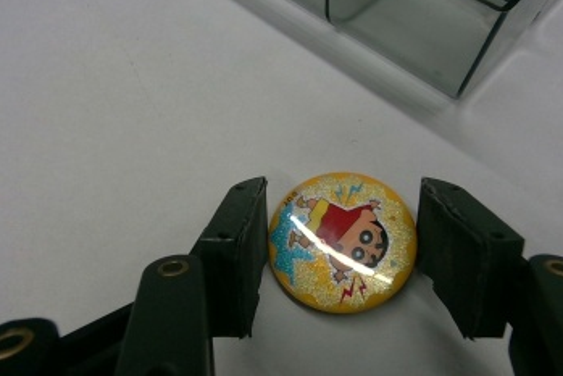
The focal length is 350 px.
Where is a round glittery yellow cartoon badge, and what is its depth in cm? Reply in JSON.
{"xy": [342, 236], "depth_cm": 8.7}
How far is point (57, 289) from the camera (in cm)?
10.1
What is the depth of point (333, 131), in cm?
12.7
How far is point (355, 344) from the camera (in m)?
0.094
